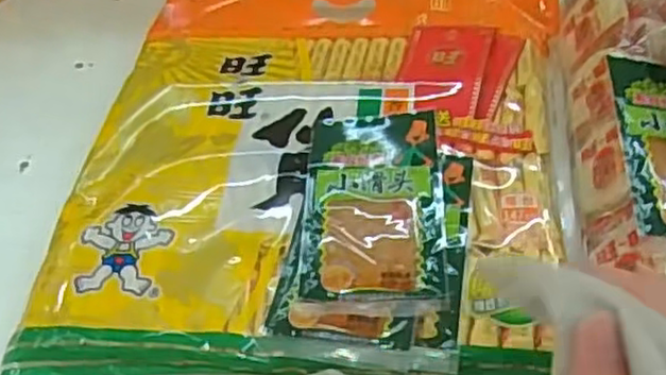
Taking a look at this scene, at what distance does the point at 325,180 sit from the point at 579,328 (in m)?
0.270

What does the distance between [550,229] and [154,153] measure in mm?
313

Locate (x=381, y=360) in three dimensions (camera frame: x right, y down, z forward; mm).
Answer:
(30, 108, 462)

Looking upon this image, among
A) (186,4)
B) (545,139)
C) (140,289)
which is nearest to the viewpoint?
(140,289)

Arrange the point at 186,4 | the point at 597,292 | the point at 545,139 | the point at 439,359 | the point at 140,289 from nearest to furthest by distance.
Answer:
1. the point at 597,292
2. the point at 439,359
3. the point at 140,289
4. the point at 545,139
5. the point at 186,4

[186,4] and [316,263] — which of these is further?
[186,4]

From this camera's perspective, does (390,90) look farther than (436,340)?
Yes

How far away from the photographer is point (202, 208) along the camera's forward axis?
1.807 ft

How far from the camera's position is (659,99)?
0.532 metres

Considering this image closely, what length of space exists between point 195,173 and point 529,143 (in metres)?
0.257

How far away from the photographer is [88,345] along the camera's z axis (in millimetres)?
501

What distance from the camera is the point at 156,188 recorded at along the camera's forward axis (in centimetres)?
57.3

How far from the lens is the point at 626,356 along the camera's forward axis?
299mm

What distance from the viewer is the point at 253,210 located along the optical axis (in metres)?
0.545

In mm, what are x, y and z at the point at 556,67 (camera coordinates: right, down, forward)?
(197, -106, 655)

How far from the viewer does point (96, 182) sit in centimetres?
58.9

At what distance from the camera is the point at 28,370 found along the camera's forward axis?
501 mm

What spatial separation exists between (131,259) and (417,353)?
21.6 centimetres

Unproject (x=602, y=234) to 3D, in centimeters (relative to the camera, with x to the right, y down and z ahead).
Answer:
(18.7, 3.2, 51.1)

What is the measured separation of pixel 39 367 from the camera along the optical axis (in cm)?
50.0

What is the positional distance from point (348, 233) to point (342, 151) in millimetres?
78

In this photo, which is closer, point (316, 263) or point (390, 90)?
point (316, 263)

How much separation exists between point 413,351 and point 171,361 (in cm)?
16.0
